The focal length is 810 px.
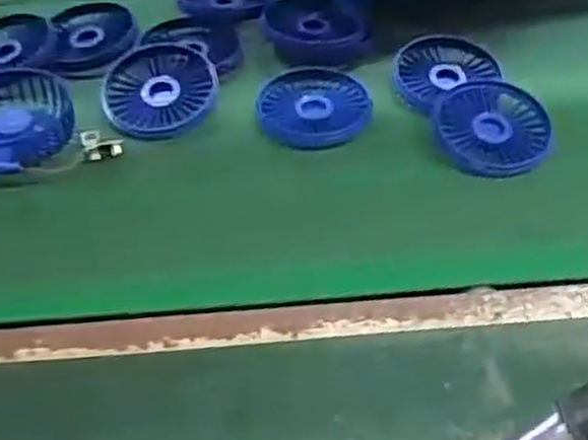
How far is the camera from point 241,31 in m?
0.66

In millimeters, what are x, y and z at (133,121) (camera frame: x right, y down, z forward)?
(-120, -74, 612)

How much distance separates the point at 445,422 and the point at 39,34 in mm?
461

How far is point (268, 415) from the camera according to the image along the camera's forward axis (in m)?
0.43

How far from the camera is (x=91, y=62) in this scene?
683 millimetres

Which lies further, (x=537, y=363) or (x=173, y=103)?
(x=173, y=103)

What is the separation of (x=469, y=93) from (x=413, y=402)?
277 millimetres

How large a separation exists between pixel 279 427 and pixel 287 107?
27.0 cm

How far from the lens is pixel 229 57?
649mm

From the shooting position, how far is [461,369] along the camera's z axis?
17.52 inches

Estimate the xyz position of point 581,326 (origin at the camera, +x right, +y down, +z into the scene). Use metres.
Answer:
(0.165, 0.062, 0.458)

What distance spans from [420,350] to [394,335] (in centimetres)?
1.8

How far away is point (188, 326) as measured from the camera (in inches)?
18.66

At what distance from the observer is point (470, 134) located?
581mm

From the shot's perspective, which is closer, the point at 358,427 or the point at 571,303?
the point at 358,427

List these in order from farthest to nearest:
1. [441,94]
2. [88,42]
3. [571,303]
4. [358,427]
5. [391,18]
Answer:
[391,18]
[88,42]
[441,94]
[571,303]
[358,427]

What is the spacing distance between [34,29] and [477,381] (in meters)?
0.46

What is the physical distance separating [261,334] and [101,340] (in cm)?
9.1

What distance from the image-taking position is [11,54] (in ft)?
2.19

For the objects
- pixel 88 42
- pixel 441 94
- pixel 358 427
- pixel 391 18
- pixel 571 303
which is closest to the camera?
pixel 358 427

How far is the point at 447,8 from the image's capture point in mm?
800

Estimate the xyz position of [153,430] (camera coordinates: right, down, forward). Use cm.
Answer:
(-7.4, 11.1, 42.8)

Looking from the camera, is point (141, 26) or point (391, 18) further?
point (391, 18)
